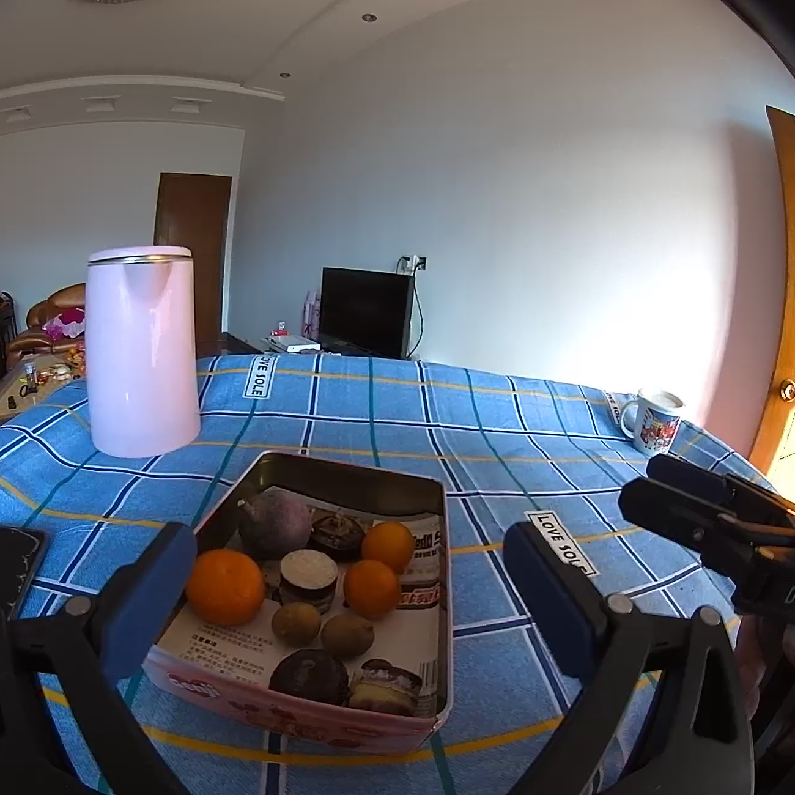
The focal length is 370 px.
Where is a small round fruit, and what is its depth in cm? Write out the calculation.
Position in the image: (390, 545)
Endpoints: (365, 533), (413, 554)
Size in pixels = sqrt((413 - 365)**2 + (554 - 533)**2) = 52 px
True size ~ 3.5 cm
Depth = focal length * true size / size in pixels = 370 * 3.5 / 52 = 24.9 cm
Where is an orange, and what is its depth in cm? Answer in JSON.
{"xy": [224, 589], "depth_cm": 17.8}
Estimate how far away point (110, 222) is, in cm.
299.4
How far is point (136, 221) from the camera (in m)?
3.18
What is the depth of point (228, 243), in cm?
398.9
